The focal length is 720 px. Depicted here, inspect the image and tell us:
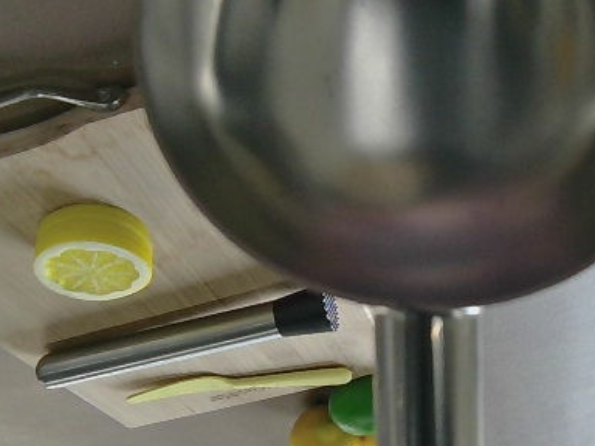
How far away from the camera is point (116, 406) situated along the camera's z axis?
0.577 metres

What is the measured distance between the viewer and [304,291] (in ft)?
1.470

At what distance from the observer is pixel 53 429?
0.650 meters

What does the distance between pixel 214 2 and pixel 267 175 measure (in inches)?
0.90

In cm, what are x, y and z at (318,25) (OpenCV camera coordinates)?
(0.3, -2.4, 8.8)

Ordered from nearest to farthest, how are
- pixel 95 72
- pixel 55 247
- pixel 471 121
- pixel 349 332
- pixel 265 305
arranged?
1. pixel 471 121
2. pixel 95 72
3. pixel 55 247
4. pixel 265 305
5. pixel 349 332

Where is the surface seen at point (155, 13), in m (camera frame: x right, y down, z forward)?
(-0.019, -0.028, 0.099)

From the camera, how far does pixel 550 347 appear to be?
60.2 centimetres

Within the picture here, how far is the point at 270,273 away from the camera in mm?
442

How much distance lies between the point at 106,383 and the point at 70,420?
123 mm

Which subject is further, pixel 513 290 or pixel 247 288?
pixel 247 288

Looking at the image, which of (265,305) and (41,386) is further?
(41,386)

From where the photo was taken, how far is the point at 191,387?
0.552 metres

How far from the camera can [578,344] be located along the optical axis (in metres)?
0.600

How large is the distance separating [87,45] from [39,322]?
0.215m

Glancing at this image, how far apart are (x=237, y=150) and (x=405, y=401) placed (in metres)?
0.038

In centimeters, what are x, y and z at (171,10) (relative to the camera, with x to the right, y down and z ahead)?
(-1.6, -2.8, 9.7)

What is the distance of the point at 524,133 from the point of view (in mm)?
86

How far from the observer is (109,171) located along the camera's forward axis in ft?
1.178

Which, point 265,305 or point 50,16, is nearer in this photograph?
point 50,16

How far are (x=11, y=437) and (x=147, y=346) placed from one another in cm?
27.2

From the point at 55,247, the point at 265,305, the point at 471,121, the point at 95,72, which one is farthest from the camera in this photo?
the point at 265,305
